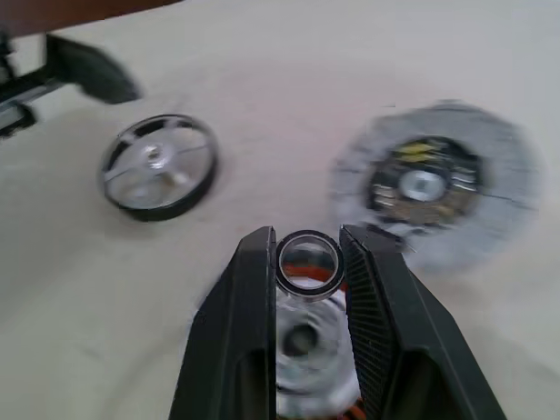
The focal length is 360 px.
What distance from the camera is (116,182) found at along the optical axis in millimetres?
256

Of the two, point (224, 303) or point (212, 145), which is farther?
point (212, 145)

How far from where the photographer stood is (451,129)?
0.509 feet

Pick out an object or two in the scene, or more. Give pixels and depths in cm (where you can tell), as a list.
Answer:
- spoked rotor (158, 165): 25.8 cm
- small metal ring (308, 260)

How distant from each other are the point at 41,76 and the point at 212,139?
0.419ft

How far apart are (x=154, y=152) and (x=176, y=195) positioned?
0.04 metres

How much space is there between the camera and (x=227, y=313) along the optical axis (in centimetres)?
6.5

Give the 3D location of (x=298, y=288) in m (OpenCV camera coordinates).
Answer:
(0.005, 0.020, 0.089)

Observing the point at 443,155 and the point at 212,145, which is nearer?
the point at 443,155

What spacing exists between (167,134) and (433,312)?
26.0 cm

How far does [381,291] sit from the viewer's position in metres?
0.07

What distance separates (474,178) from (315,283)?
93 millimetres

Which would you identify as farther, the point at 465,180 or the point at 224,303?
the point at 465,180

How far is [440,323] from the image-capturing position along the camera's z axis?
2.46 inches

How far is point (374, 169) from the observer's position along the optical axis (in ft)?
0.53

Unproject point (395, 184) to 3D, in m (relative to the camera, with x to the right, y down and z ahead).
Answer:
(0.051, -0.011, 0.156)

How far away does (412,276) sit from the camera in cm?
7.1

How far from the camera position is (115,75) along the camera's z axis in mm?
192
